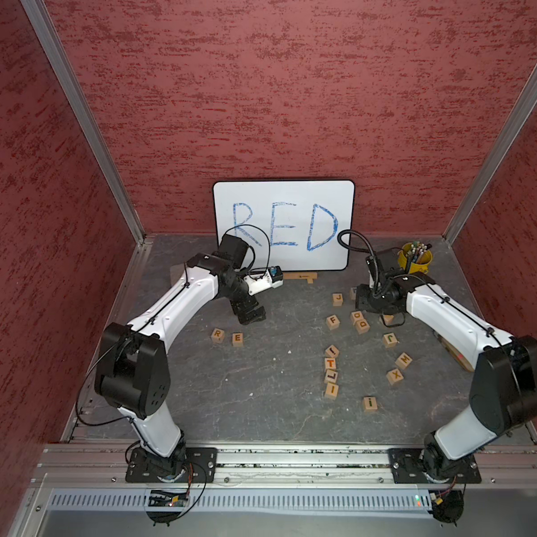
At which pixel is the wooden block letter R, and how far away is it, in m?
(217, 335), 0.941 m
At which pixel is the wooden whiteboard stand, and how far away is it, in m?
(310, 276), 1.054 m
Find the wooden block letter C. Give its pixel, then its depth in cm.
(389, 340), 93.2 cm
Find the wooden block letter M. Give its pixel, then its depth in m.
(404, 360), 0.898 m
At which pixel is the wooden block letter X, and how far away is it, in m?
(393, 377), 0.867 m
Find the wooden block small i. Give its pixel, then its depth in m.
(370, 403), 0.823 m
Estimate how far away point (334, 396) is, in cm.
83.8
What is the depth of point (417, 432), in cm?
80.7
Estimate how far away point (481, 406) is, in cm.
48.6
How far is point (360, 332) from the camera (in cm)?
97.3
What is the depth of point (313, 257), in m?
1.030
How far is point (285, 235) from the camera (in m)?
1.003
